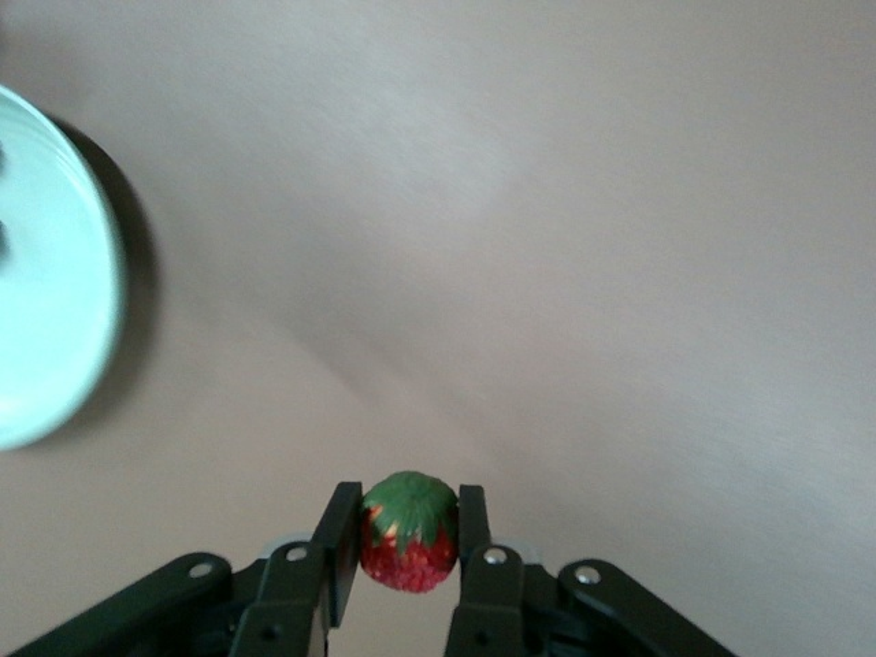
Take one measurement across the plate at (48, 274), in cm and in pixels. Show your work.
True size ≈ 15.1 cm
Edges: (61, 133), (61, 423)
Size in the image = 423 − 133 = 290 px
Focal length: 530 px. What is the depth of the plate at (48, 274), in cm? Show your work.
Distance = focal length × true size / size in the image = 530 × 15.1 / 290 = 27.6 cm
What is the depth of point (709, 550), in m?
0.255
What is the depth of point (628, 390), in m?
0.253
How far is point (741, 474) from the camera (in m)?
0.249
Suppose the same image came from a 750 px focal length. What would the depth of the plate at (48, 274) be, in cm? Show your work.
Distance = focal length × true size / size in the image = 750 × 15.1 / 290 = 39.1 cm
